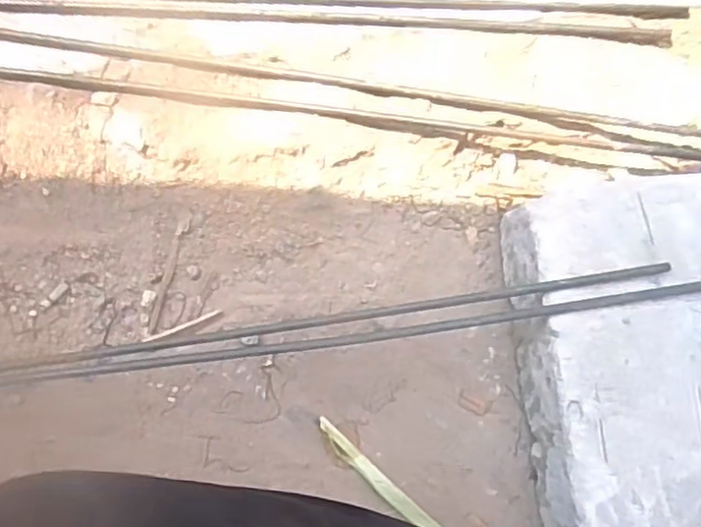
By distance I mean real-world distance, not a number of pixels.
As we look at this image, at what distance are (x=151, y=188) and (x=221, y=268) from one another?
0.332 feet

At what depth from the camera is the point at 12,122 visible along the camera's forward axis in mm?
604

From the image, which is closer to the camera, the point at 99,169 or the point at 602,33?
the point at 99,169

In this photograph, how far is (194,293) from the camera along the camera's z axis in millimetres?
626

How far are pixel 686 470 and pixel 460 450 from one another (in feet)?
0.627

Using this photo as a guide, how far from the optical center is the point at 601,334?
556mm

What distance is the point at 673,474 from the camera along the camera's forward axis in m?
0.532

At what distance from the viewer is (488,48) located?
671mm

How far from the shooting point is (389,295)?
0.649 metres

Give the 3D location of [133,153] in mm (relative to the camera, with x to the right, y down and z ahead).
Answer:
(-206, -101, 615)

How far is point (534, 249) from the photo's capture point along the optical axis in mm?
581

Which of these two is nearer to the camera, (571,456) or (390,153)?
(571,456)

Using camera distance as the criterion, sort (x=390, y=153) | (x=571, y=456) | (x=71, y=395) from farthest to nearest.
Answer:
(x=390, y=153), (x=71, y=395), (x=571, y=456)

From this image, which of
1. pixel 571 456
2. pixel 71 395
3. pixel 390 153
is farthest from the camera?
pixel 390 153

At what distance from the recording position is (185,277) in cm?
62.6

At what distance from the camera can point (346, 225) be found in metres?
0.658

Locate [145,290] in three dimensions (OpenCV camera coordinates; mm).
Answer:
(-198, 28, 616)

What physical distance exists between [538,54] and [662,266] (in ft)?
0.827

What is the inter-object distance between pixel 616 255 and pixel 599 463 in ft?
0.594

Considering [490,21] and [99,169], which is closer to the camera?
[99,169]

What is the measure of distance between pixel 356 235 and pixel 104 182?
24.9 cm

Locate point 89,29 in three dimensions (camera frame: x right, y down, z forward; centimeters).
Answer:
(-25.0, -22.0, 63.0)

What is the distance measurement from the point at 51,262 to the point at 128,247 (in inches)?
2.84
